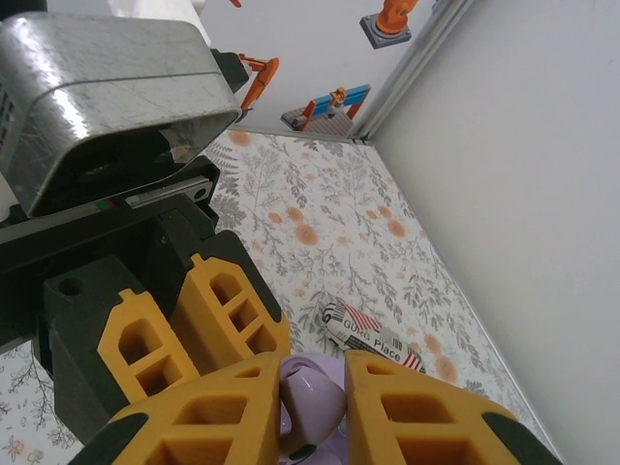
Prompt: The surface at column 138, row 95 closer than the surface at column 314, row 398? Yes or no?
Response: yes

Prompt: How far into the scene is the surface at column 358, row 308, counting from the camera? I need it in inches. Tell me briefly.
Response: The depth is 22.3 inches.

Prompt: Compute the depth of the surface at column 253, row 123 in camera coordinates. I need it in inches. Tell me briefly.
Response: That's 31.2 inches.

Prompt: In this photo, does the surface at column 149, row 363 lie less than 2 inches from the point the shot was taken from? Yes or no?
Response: no

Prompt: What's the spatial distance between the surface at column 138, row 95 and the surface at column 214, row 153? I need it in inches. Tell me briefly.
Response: About 22.7 inches.

